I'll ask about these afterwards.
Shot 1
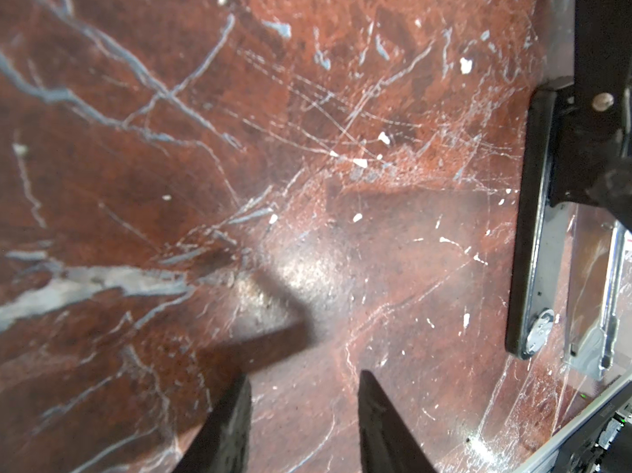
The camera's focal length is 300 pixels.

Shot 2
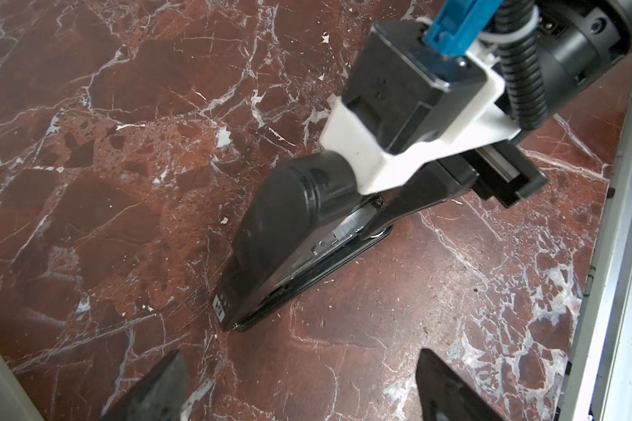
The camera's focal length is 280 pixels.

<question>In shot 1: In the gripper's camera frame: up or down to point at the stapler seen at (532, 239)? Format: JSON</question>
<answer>{"result": "up"}</answer>
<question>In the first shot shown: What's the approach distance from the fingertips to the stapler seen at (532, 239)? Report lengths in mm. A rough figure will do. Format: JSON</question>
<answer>{"result_mm": 67}</answer>
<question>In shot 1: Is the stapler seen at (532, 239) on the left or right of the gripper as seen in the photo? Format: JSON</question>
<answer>{"result": "right"}</answer>
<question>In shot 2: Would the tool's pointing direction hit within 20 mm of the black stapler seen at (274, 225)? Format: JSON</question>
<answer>{"result": false}</answer>
